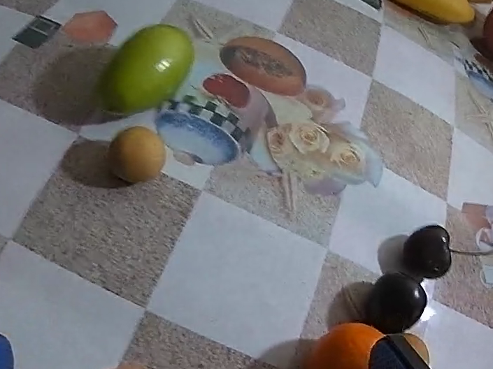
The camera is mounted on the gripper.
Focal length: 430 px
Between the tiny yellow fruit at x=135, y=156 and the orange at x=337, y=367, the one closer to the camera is the orange.
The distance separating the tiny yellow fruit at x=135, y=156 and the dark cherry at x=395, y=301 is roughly 13 cm.
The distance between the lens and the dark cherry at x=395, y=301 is 17 cm.
